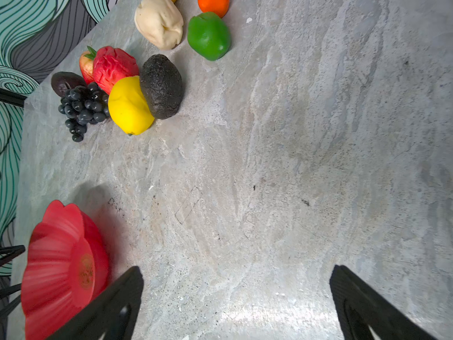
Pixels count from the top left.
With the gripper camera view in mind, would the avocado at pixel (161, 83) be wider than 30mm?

Yes

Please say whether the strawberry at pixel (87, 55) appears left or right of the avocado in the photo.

left

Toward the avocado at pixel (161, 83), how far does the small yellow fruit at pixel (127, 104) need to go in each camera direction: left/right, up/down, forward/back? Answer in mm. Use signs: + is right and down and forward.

[57, -21, -20]

